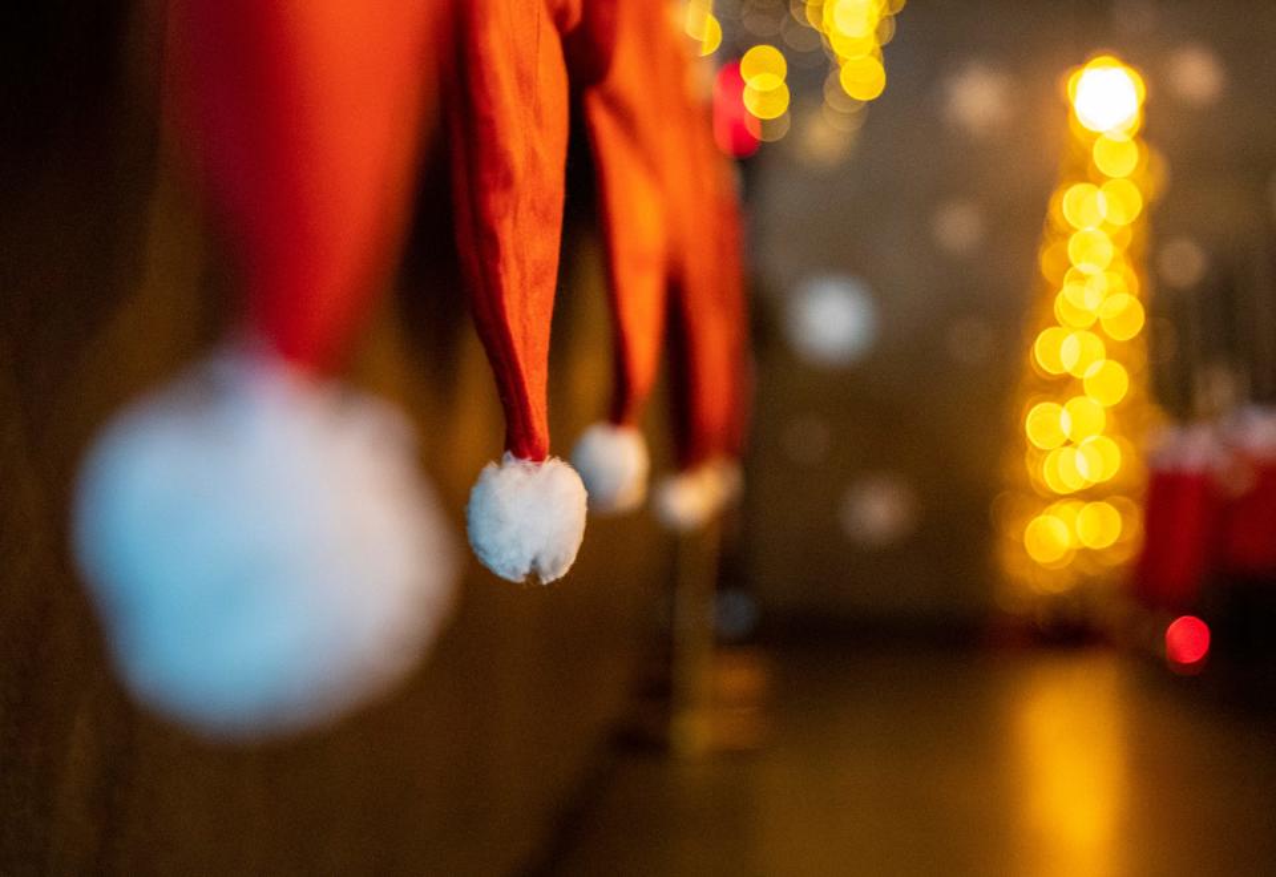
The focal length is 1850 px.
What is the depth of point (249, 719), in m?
0.931
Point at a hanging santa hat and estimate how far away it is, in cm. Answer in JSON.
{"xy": [705, 331], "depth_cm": 121.7}
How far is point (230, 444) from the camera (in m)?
0.907
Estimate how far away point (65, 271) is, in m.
0.862
